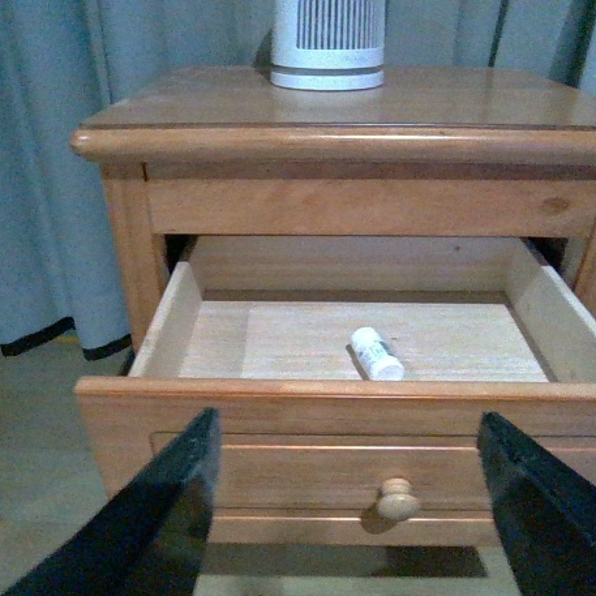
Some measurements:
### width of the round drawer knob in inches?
0.9 inches.

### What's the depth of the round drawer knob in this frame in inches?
12.4 inches.

